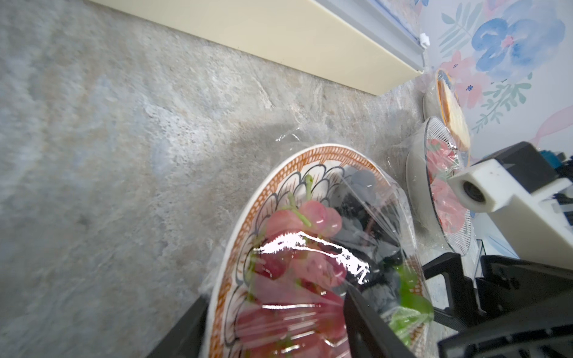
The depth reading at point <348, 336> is 0.090 m.
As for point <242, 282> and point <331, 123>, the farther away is point <331, 123>.
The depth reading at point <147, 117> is 0.104 m.
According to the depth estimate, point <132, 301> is 0.089 m from the camera.
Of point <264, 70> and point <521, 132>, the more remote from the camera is point <521, 132>.
